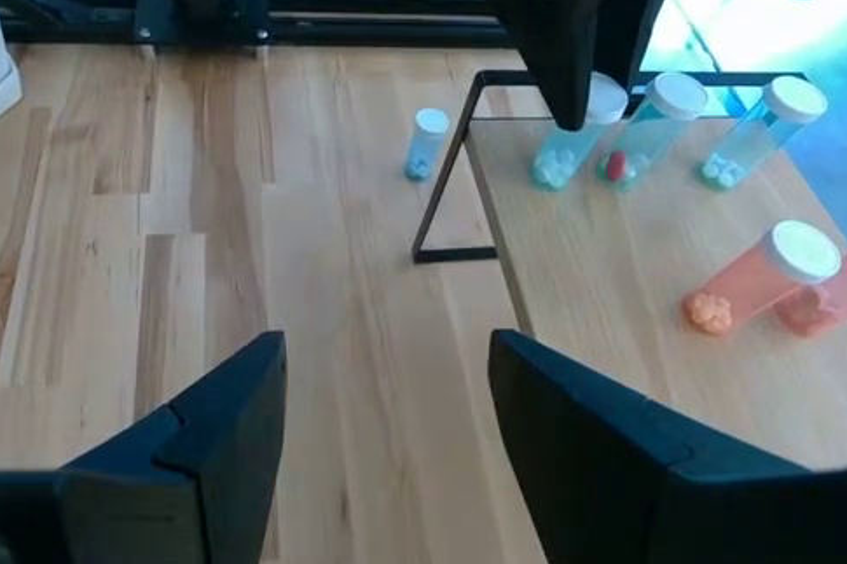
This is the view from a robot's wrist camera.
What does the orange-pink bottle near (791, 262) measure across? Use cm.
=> 2.6 cm
